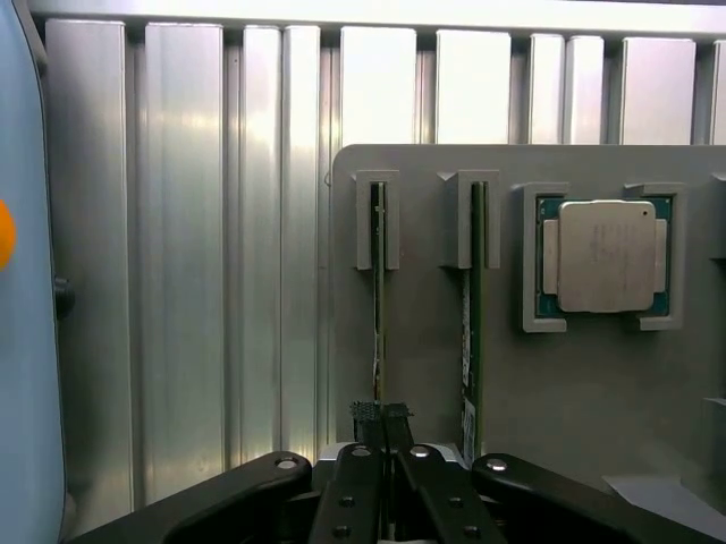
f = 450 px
distance between the processor at (604, 255) and the ram at (379, 295) = 3.4 inches
distance between point (579, 494) and point (707, 183) = 6.4 inches
distance between point (272, 292) and point (170, 58) = 4.2 inches
distance between point (651, 439) and point (362, 211) = 6.2 inches
the ram at (379, 295) depth from viewpoint = 6.6 inches
farther one between the processor at (604, 255) and point (579, 494) = The processor at (604, 255)
viewer distance to point (170, 58) = 7.2 inches
point (651, 439) z-depth = 7.5 inches
